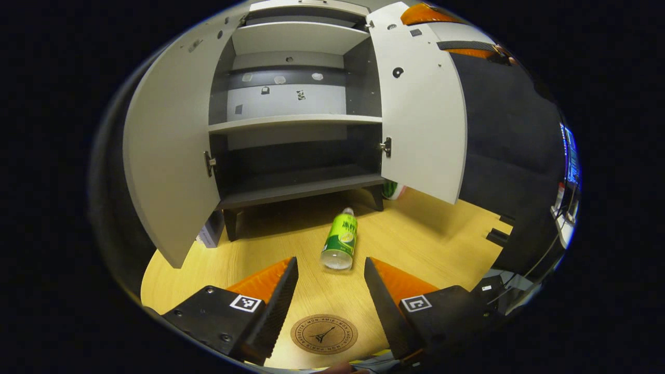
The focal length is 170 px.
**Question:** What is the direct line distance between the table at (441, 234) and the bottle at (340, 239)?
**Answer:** 30.1 cm

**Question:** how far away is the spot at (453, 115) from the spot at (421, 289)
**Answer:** 32.0 cm

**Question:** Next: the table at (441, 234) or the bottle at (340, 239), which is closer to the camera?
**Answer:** the bottle

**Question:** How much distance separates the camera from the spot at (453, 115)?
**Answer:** 21.8 cm

